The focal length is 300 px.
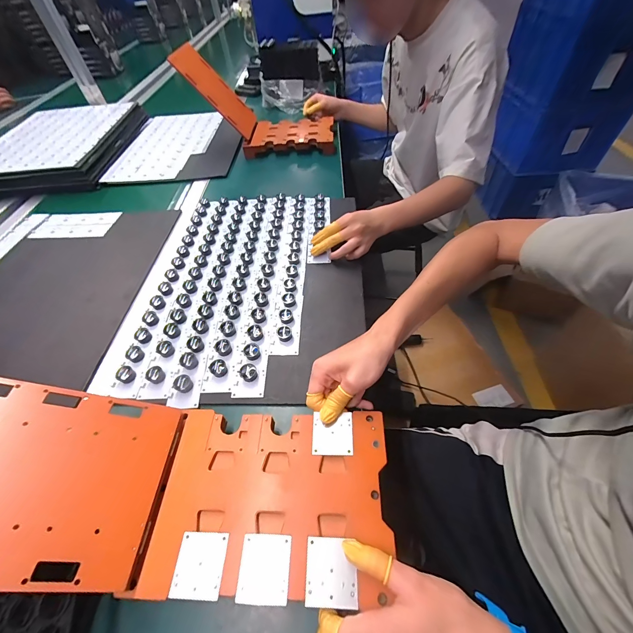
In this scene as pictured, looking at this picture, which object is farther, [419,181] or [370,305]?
[370,305]

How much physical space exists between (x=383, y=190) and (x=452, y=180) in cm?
37.9

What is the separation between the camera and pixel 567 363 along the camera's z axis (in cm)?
109.7

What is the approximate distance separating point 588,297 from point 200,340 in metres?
0.480

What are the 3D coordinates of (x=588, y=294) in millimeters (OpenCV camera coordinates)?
(278, -22, 310)

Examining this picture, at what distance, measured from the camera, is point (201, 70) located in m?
0.755

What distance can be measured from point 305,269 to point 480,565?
1.789 ft

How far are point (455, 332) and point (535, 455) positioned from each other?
2.251 feet

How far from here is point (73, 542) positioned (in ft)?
0.860

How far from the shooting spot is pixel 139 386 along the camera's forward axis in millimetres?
426

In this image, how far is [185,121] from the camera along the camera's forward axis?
1052mm

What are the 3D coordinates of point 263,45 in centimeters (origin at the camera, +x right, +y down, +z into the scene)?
(-17.3, -88.5, 98.8)

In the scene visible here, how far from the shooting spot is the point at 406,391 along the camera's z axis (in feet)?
3.095

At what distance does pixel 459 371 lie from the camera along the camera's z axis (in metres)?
1.018

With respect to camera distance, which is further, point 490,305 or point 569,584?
point 490,305

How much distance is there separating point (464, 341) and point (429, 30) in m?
0.866

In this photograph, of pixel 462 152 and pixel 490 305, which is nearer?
pixel 462 152

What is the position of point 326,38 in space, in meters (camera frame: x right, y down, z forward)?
(0.044, -1.174, 1.283)

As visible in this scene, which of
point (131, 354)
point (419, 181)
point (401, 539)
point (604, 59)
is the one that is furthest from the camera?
point (604, 59)

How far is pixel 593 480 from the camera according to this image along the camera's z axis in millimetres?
382

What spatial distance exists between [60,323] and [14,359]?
80 mm

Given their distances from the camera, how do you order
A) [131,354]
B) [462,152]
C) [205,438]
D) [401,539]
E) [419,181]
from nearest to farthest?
[205,438] < [131,354] < [401,539] < [462,152] < [419,181]

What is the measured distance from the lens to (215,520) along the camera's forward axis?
298 mm
